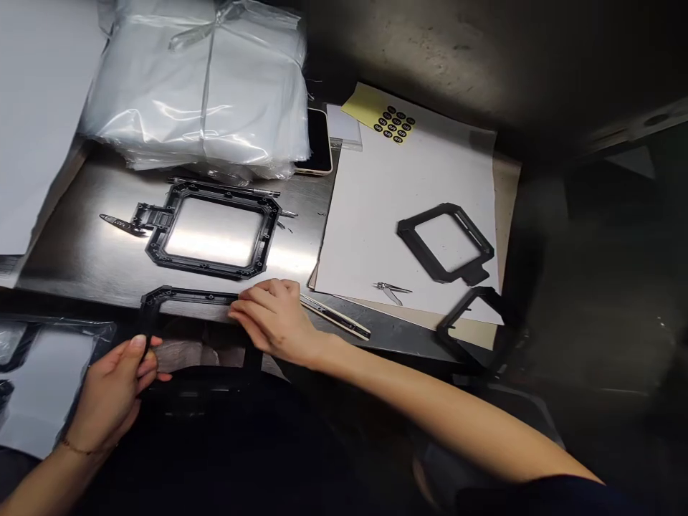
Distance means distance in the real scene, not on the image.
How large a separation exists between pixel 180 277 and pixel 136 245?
74 mm

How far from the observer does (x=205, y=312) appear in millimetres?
228

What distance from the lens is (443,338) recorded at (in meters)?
0.414

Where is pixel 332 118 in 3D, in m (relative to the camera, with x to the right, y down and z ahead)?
(-0.016, -0.304, 0.389)

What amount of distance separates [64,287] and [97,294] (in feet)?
0.117

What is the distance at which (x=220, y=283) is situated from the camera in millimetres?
240

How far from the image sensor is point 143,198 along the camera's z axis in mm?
201

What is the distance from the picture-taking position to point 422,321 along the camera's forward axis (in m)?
0.400

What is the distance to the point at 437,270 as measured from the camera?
1.388 ft

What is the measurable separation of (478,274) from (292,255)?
0.302m

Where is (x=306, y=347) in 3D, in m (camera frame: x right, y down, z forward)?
(-0.032, 0.107, 0.212)

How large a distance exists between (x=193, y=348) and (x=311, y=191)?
0.475 meters

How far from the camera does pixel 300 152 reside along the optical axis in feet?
0.903

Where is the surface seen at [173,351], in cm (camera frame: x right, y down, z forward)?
(-35.6, 28.2, 41.1)

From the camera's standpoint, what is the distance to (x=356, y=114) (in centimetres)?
41.7

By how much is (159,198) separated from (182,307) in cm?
17.6

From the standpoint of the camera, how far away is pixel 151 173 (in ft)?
0.702

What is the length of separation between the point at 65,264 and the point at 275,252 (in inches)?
9.68
